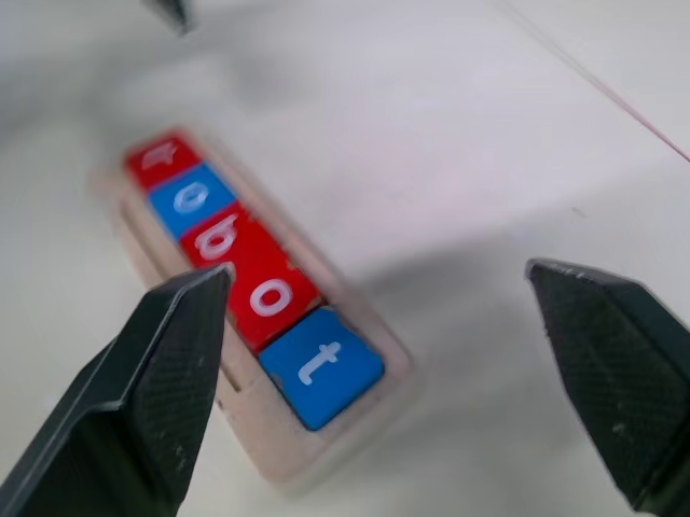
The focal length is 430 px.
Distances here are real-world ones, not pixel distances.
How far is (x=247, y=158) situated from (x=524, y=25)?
0.192m

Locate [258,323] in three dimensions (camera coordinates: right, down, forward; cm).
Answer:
(-2.9, 2.4, 15.3)

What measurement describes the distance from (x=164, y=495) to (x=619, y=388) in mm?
76

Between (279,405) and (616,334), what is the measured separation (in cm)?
10.1

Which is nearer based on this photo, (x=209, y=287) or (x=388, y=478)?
(x=209, y=287)

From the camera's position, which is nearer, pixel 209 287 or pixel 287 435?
pixel 209 287

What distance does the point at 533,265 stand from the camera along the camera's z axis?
101 mm

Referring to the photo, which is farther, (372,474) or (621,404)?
(372,474)

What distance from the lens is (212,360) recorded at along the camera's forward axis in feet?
0.279

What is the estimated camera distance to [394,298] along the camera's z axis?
16.1 cm

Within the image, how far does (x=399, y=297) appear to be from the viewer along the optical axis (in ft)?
0.530

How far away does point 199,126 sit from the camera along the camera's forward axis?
224mm

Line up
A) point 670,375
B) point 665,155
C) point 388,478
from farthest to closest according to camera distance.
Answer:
point 665,155 → point 388,478 → point 670,375

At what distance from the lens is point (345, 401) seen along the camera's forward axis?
0.138 m

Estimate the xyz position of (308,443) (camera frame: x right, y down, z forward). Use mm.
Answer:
(-10, 58, 132)

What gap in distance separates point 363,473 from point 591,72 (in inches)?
9.27

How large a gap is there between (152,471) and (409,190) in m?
0.157

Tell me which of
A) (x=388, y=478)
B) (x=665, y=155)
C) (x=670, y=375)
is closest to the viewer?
(x=670, y=375)

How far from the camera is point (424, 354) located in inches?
5.75

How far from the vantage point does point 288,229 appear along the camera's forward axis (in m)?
0.183

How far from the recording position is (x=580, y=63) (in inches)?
9.28

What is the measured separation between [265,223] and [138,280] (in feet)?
0.189

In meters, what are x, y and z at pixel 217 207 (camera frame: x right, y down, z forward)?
(-0.054, -0.022, 0.186)
